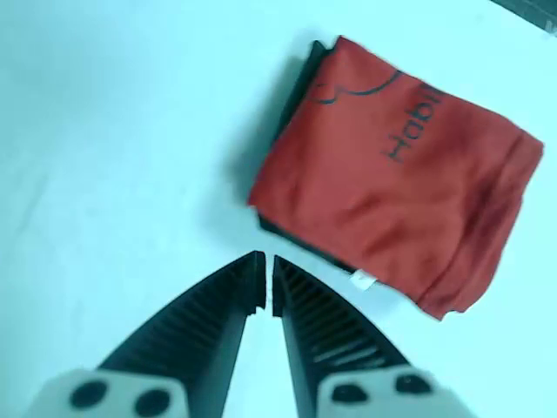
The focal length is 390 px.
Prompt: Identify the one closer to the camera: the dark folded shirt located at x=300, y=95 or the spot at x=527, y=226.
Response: dark folded shirt located at x=300, y=95

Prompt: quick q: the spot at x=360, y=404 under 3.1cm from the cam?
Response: no

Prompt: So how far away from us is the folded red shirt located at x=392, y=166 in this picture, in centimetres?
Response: 26.6

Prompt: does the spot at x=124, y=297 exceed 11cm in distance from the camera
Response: yes

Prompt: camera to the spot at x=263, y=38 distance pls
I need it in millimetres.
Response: 304

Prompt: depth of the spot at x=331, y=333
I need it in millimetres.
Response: 95

